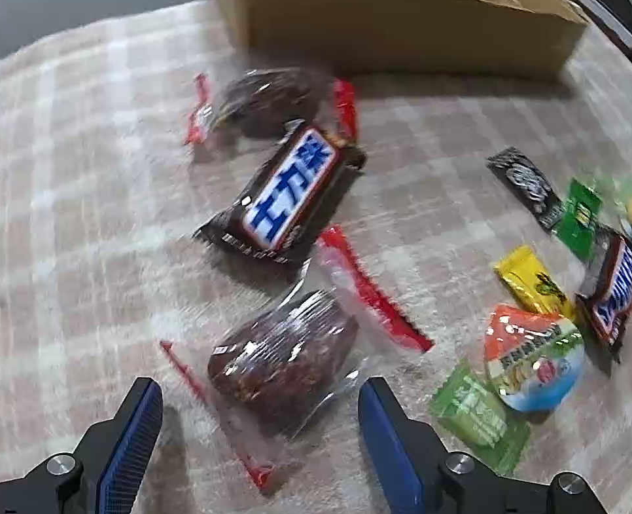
Q1. What is the distance between the camera and the point at column 105, row 228, in mm?
A1. 154

Q2. How far back from the point at column 441, row 376 is the point at column 201, row 38 along the optical axis, in mm?
A2. 78

Q3. Depth estimate for the point at column 52, row 344, please. Answer in mm.
A3. 128

Q4. From the camera's point of view, which is nearer: the point at column 436, row 193 or the point at column 480, row 65?
A4. point at column 436, row 193

Q5. Using depth, how far is the point at column 158, row 104 from the point at column 436, row 193, in mm?
A5. 148

Q6. How far away does the point at column 158, row 104 sit from the point where this was shot, in mm?
A6. 190

